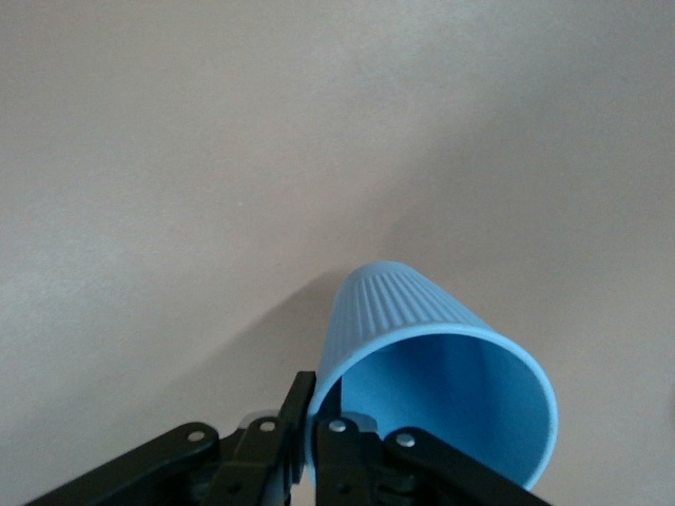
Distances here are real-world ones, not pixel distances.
The segment joining pixel (634, 98) and pixel (343, 385) has a length of 28.8 centimeters.
Pixel (290, 263) sits 28.1 centimeters from the camera.
Between pixel (634, 98) and pixel (287, 25), the one lying at greater depth is pixel (634, 98).
Going straight from pixel (222, 153) to pixel (387, 289) covers 15.0 centimeters.
The z-distance from the camera to pixel (387, 289) is 17.6 centimeters.
The picture puts pixel (343, 385) at a depth of 20.1 centimeters.
Pixel (423, 387) is at a depth of 20.6 centimeters.
Straight-line distance, pixel (423, 387) to pixel (287, 25): 22.5 centimeters.
